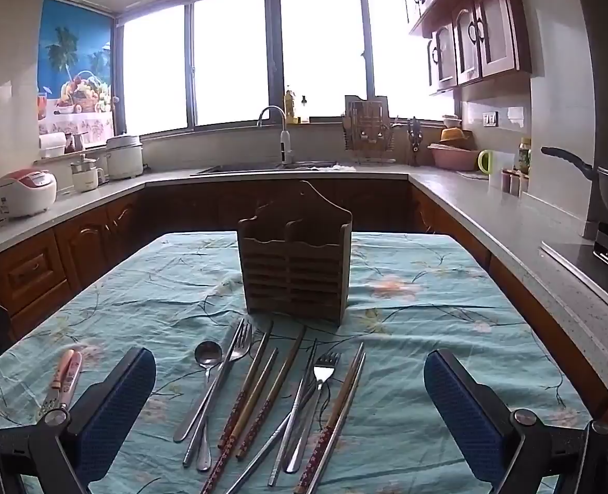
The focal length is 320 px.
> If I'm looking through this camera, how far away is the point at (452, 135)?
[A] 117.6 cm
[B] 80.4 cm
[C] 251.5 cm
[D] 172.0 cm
[D]
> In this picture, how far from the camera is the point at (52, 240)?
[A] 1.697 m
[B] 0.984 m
[B]
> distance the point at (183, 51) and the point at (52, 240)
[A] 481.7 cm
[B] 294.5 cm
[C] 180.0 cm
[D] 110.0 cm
[C]
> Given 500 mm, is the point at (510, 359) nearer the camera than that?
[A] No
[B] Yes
[B]
